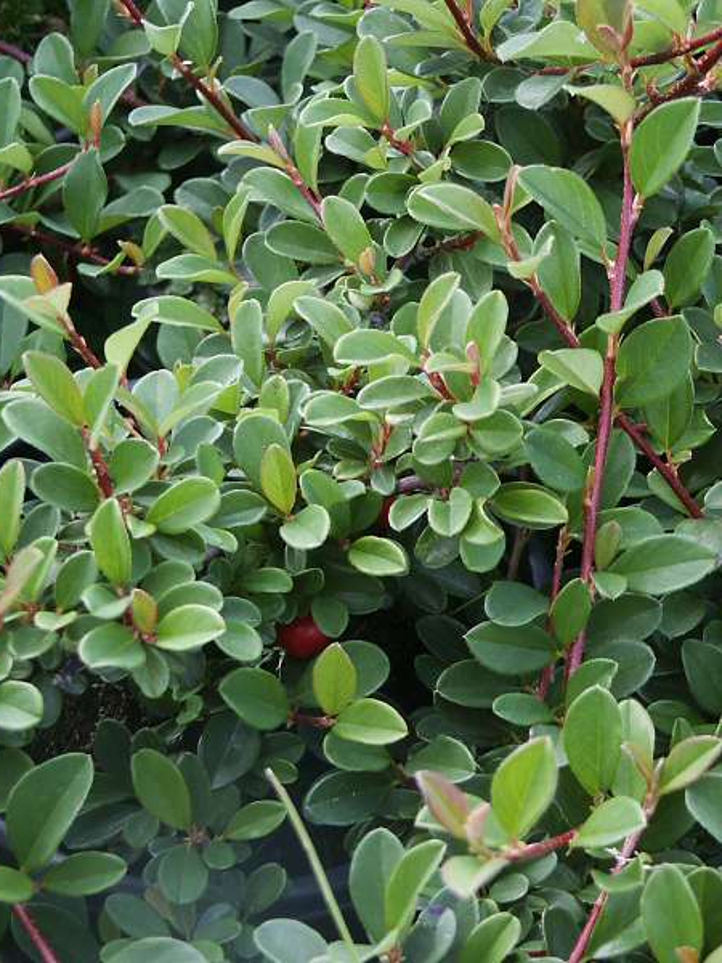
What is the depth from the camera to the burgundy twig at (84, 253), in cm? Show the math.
Opposite edges: (7, 229), (137, 249)
True span across the line of sight ~ 2.9 cm
Span in the image = sqrt((137 - 7)**2 + (249 - 229)**2) = 132 px
Focal length ~ 2890 px
Distance from the camera = focal length * true span / span in the image = 2890 * 2.9 / 132 = 63.5 cm
